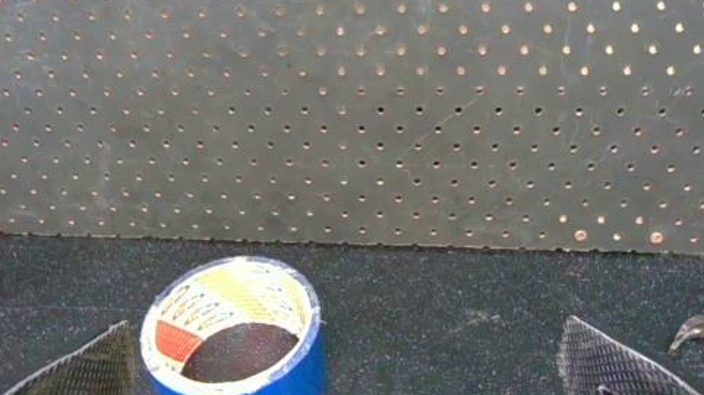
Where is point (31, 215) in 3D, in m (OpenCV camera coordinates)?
(-0.258, 0.015, 0.382)

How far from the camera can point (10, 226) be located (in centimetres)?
38.8

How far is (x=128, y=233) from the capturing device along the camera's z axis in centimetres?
37.9

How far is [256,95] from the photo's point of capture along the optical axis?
322mm

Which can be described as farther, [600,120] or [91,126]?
[91,126]

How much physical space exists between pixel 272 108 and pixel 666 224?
11.05 inches

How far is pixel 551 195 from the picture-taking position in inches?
12.94

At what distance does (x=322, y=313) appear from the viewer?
308 mm

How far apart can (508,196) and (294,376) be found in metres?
0.192

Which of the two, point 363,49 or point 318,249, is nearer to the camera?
point 363,49

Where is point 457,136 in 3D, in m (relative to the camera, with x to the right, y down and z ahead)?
(0.070, -0.041, 0.319)

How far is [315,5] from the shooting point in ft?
0.964

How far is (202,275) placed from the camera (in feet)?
0.860

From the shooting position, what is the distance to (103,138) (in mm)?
347

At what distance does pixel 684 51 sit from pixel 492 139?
122mm

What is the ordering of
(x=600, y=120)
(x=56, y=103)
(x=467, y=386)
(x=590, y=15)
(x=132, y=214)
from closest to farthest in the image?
1. (x=467, y=386)
2. (x=590, y=15)
3. (x=600, y=120)
4. (x=56, y=103)
5. (x=132, y=214)

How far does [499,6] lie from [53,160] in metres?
0.336
